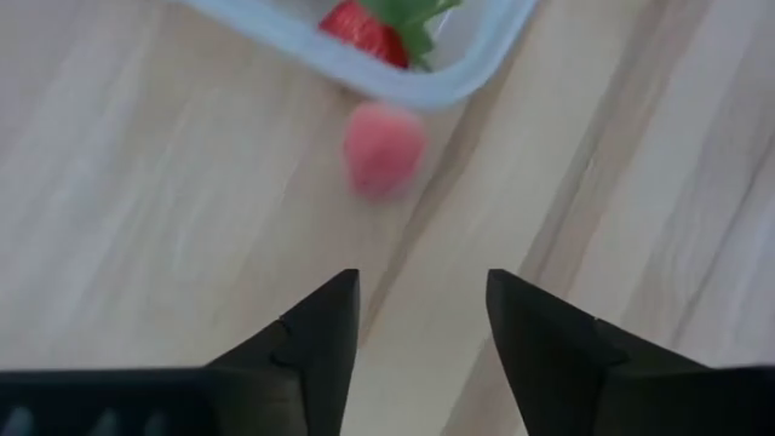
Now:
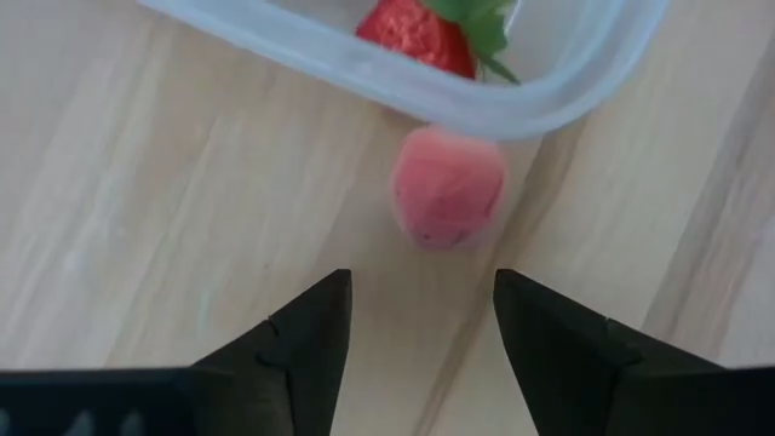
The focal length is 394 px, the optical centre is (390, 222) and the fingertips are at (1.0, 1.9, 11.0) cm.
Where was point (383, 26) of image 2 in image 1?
[340, 25]
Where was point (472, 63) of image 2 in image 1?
[404, 57]
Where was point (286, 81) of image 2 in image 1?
[259, 60]
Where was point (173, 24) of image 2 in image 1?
[180, 11]
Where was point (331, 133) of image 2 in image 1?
[292, 104]
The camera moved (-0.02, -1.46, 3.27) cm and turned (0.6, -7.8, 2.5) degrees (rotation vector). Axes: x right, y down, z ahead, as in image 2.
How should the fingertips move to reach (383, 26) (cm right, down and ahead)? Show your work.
Match in image 1: (340, 25)
Lens distortion: small
Corrected for the turn = (340, 25) rotated by (-0.6, 7.8, -2.5) degrees = (386, 33)
Shift in y = 33 − 26 = 7 px, too small to triangulate
Depth by eye ≈ 9.0 cm
Right of the camera = (x − centre x) × depth ÷ focal length = (383 − 390) × 9.0 ÷ 394 = -0.2 cm
Down from the camera = (y − centre y) × depth ÷ focal length = (26 − 222) × 9.0 ÷ 394 = -4.5 cm
Offset = (right, down, depth) − fingertips = (-0.2, -4.5, 9.0) − (1.0, 1.9, 11.0) = (-1.2, -6.4, -2.0) cm
Is that point where the fingertips would close? no
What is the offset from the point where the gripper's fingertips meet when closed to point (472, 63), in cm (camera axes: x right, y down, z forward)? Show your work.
Match in image 1: (404, 57)
Lens distortion: small, but the parallax is too slight for a reliable depth
Depth by eye ≈ 9.1 cm
Right of the camera = (x − centre x) × depth ÷ focal length = (472 − 390) × 9.1 ÷ 394 = 1.9 cm
Down from the camera = (y − centre y) × depth ÷ focal length = (63 − 222) × 9.1 ÷ 394 = -3.7 cm
Offset = (right, down, depth) − fingertips = (1.9, -3.7, 9.1) − (1.0, 1.9, 11.0) = (0.9, -5.6, -1.9) cm
Is that point where the fingertips would close? no
